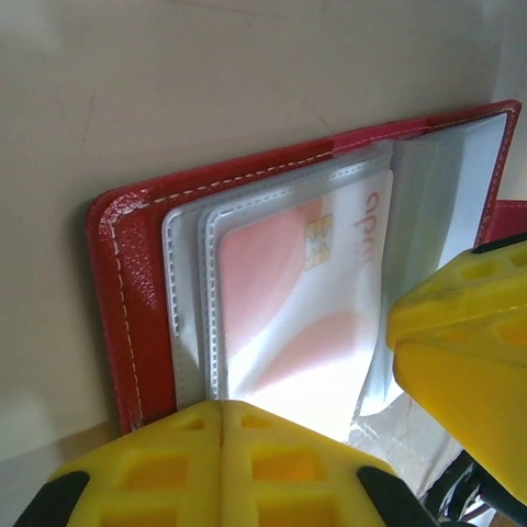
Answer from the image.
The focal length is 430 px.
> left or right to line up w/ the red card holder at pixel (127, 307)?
left
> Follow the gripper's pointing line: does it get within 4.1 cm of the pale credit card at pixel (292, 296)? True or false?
True
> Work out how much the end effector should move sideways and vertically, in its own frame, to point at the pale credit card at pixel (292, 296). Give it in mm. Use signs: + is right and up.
(16, 23)
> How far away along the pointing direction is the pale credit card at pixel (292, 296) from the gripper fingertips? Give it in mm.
16
